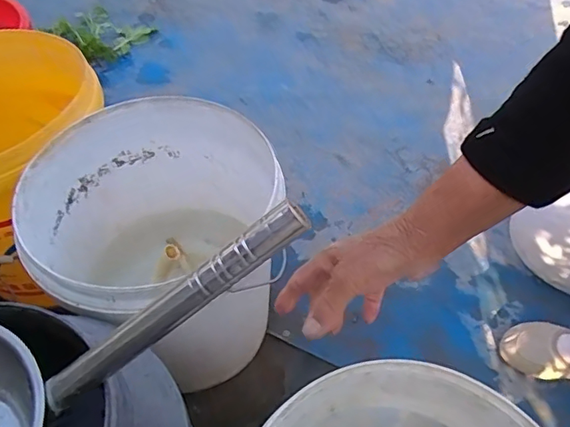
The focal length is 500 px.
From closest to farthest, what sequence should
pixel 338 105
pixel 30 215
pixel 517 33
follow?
pixel 30 215 < pixel 338 105 < pixel 517 33

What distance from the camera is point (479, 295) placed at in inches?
35.64

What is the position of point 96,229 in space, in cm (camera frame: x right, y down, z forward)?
(-28.4, 2.5, 76.6)

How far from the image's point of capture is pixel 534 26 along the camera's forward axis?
4.678 feet

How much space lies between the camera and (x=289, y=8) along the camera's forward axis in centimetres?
150.9

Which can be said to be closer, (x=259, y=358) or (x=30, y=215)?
(x=30, y=215)

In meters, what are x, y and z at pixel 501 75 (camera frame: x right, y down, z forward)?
(0.575, -0.367, 1.300)

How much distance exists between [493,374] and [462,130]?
23.35 inches

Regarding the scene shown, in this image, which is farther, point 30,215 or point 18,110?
point 18,110

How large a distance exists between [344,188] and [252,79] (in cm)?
42.2

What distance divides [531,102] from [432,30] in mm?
1261

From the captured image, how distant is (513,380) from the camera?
0.802 meters

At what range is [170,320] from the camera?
0.338 meters

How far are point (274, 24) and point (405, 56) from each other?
38.9 centimetres

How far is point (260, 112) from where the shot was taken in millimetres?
1214

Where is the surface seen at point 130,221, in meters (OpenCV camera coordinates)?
(-0.247, 0.012, 0.806)

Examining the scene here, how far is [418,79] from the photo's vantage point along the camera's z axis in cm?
133.6

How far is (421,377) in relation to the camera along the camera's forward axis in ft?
1.521

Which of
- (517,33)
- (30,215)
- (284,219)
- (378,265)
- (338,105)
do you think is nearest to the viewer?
(284,219)

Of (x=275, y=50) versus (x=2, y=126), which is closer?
(x=2, y=126)

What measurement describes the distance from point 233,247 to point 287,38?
1.224m

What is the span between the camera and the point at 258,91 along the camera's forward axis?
1257mm

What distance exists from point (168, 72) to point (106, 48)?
0.198 metres
